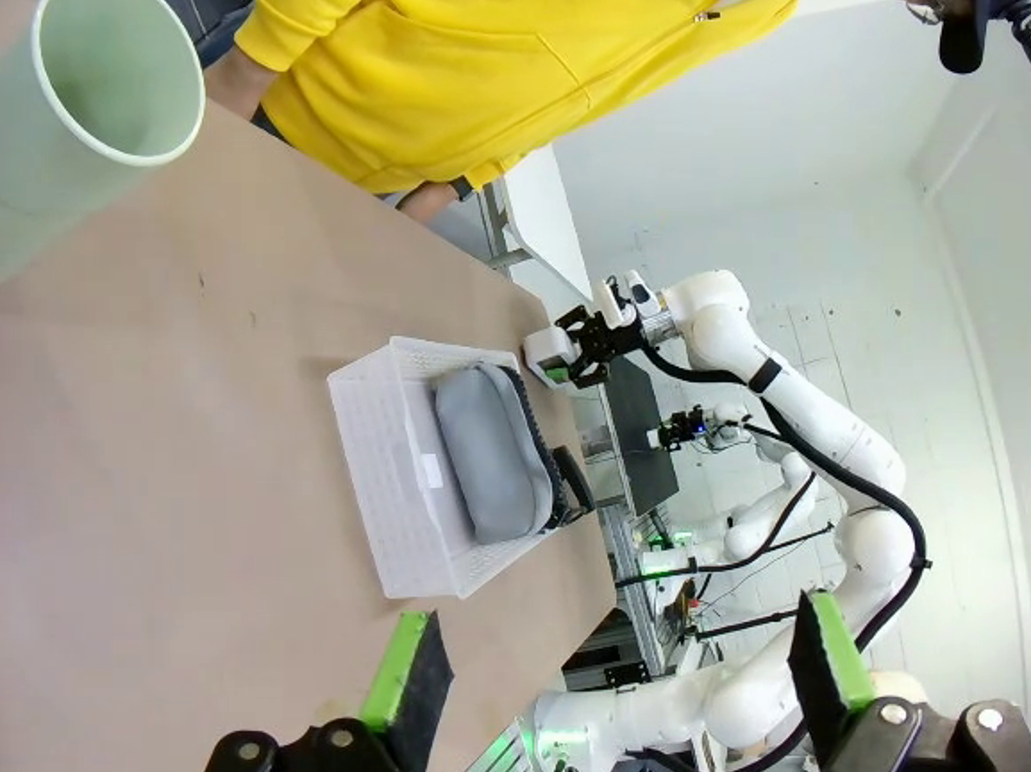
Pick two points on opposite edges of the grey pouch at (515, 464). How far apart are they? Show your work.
True size: about 18.3 cm
Edges: (482, 365), (538, 531)
Size in pixels = sqrt((538 - 482)^2 + (531 - 365)^2) = 175 px
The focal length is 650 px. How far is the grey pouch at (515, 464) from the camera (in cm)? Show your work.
Depth = focal length * true size / size in pixels = 650 * 18.3 / 175 = 68.0 cm
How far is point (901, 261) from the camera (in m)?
3.213
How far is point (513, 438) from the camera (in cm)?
67.0
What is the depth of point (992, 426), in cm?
298.3
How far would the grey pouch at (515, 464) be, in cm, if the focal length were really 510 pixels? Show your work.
Depth = focal length * true size / size in pixels = 510 * 18.3 / 175 = 53.3 cm
